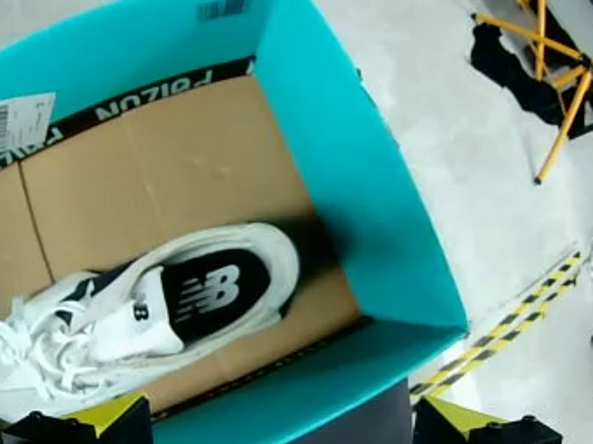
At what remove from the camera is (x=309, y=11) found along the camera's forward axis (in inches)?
8.97

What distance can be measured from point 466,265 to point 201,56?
51.21 inches

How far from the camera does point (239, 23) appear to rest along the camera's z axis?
0.897 ft

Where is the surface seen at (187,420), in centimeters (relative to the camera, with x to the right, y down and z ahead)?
(-8.3, 14.9, 24.2)

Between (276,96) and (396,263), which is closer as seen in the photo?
(396,263)

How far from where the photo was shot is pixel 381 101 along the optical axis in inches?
53.91

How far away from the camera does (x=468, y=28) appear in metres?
1.646

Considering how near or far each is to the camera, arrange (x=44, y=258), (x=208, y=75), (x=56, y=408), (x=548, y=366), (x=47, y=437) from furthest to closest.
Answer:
(x=548, y=366)
(x=208, y=75)
(x=44, y=258)
(x=56, y=408)
(x=47, y=437)

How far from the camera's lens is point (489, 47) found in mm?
1605

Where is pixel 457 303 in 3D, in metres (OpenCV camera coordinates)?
(0.097, 0.047, 0.203)

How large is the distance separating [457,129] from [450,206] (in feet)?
1.185

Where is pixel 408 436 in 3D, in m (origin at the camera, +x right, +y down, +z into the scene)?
(0.125, 0.227, 0.337)

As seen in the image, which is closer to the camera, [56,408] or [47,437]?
[47,437]

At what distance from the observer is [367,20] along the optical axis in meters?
1.457

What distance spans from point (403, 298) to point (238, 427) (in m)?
0.149

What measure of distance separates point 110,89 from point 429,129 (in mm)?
1350

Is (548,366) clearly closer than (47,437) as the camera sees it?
No

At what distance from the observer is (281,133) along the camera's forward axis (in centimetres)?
35.6

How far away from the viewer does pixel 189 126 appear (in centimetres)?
34.0

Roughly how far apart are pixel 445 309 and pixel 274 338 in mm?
159

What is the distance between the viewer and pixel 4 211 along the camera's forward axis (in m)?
0.276

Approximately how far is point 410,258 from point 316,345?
135 mm

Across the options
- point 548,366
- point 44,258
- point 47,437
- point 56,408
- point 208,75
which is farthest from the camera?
point 548,366
